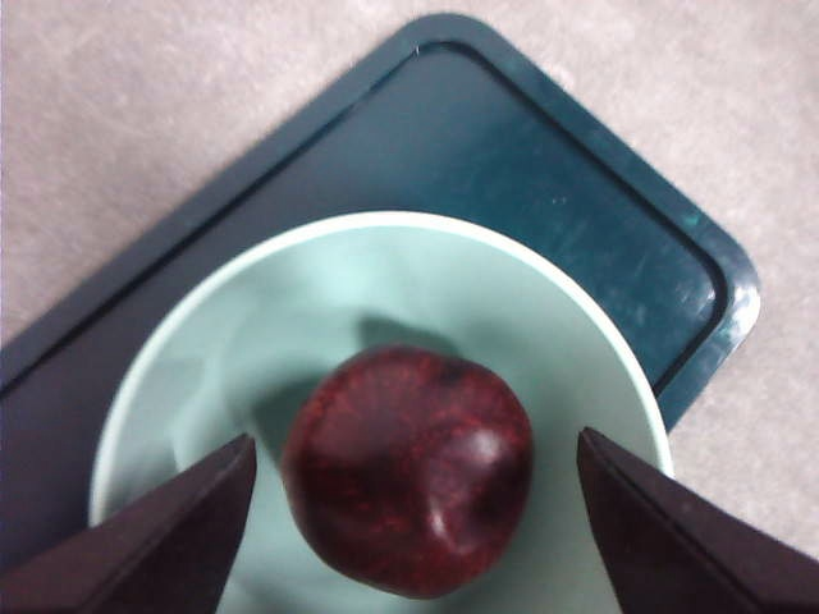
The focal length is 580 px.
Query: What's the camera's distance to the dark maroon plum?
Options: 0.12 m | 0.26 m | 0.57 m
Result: 0.12 m
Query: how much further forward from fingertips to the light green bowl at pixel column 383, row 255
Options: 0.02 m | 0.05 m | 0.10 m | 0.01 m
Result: 0.05 m
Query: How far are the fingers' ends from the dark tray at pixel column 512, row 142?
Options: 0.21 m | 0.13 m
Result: 0.13 m
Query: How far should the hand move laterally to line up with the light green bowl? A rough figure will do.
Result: 0.01 m to the left
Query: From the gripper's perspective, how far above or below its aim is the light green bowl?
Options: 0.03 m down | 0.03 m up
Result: 0.03 m up
